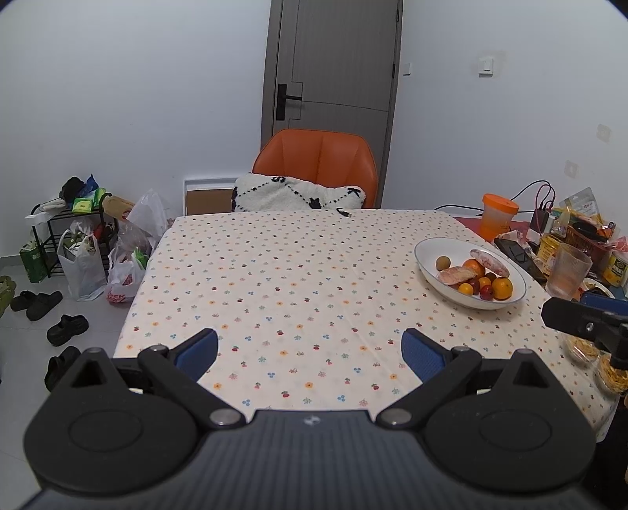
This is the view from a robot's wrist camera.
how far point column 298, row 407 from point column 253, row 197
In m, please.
Just about 0.857 m.

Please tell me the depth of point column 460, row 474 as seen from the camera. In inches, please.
It's roughly 1.5 in from the lens.

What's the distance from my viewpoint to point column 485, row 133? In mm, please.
The depth is 1074 mm.

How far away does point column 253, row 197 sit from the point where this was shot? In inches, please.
About 39.3 in from the camera.

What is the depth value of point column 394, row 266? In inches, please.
The camera is 19.4 in from point column 394, row 266.

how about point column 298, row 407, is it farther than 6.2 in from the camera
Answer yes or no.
yes

